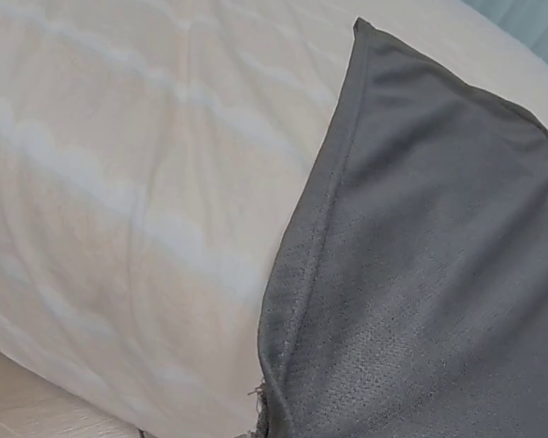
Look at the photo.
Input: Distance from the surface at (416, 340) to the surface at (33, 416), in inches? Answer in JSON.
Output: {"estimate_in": 19.6}
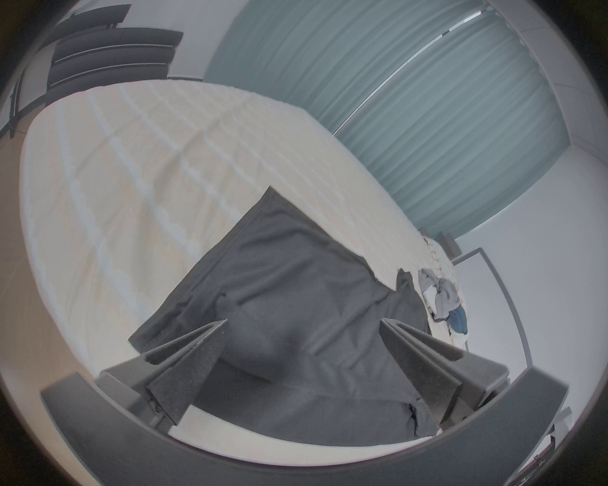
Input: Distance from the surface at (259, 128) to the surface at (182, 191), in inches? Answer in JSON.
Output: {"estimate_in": 13.3}
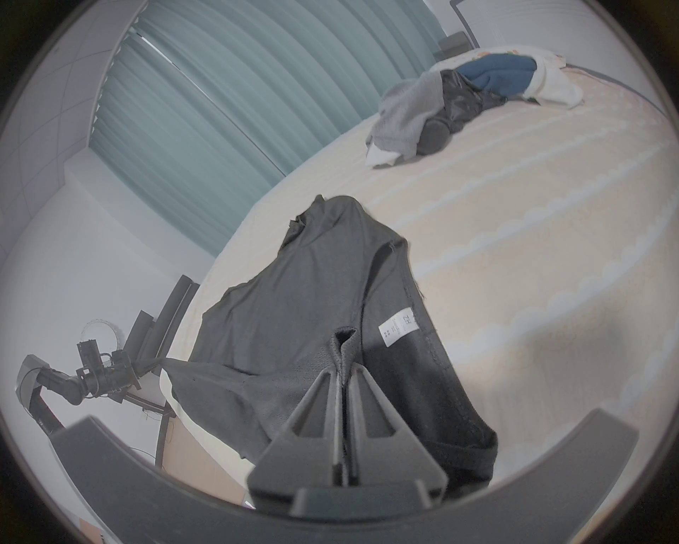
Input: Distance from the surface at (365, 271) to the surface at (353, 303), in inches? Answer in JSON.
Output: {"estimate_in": 1.3}
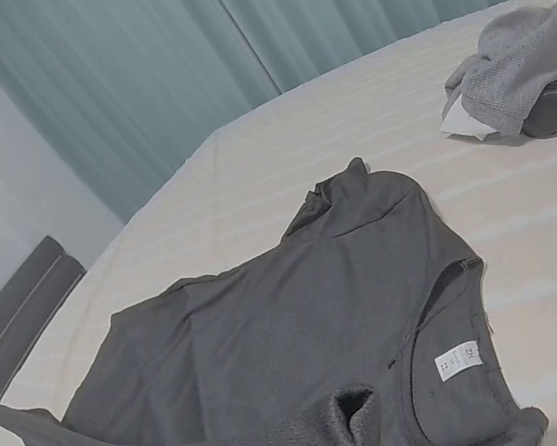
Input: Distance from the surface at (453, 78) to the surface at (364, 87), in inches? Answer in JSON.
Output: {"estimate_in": 15.8}
